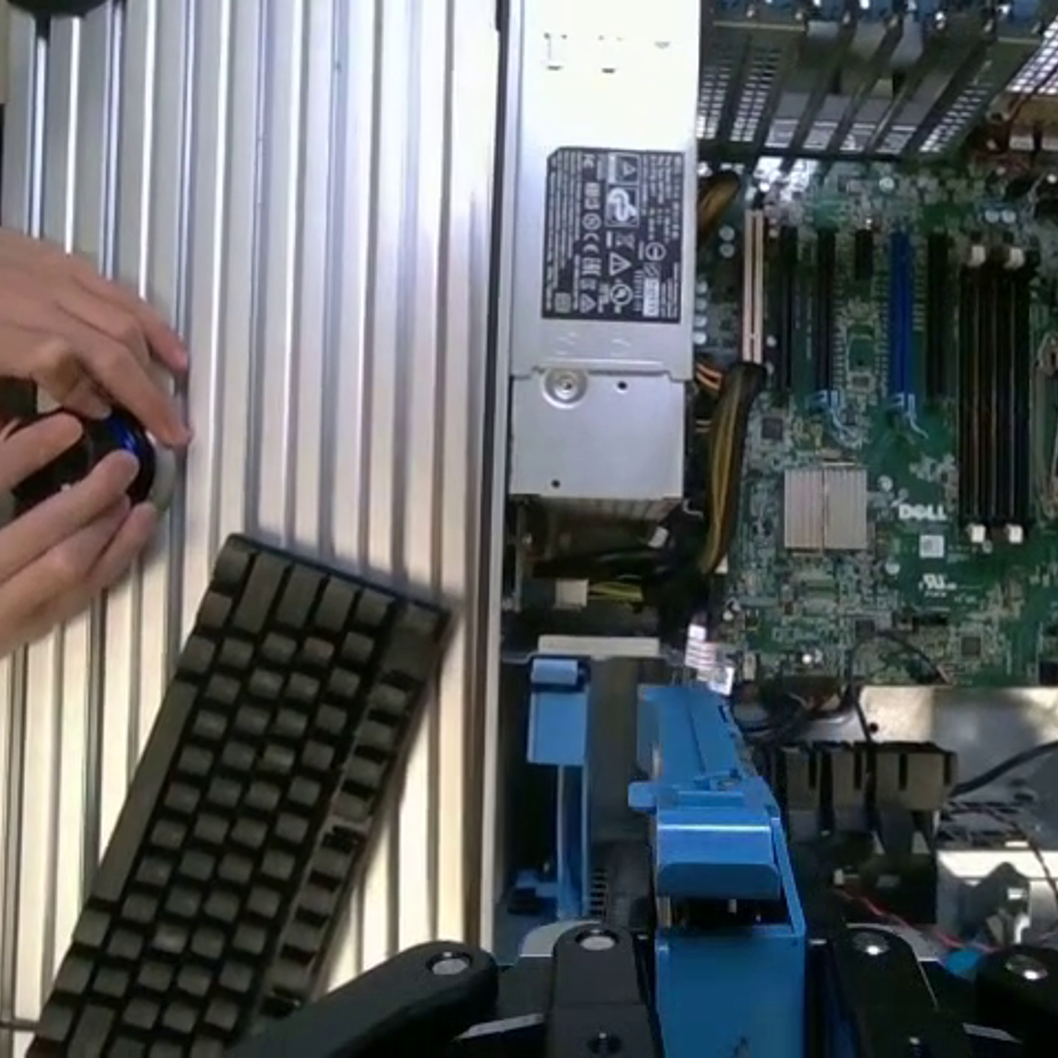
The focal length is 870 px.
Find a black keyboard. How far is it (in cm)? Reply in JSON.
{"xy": [252, 796], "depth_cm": 43.0}
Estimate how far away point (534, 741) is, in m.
0.318
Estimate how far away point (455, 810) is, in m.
0.466
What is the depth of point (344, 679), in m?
0.433
